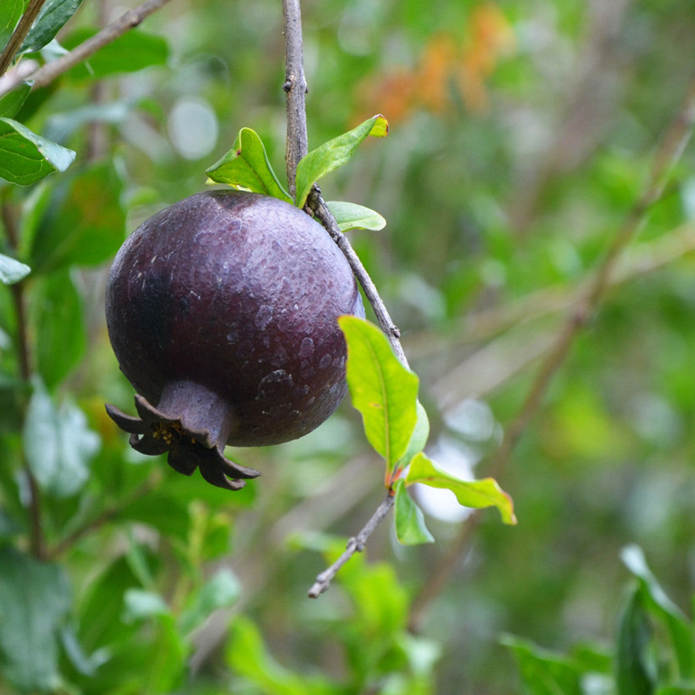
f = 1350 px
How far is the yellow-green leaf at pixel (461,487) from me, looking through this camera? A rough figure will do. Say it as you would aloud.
Thirty-eight centimetres.
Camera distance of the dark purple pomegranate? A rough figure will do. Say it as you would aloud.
Thirty-seven centimetres.
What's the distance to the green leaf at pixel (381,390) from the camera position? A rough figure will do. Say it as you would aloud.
Thirty-seven centimetres.
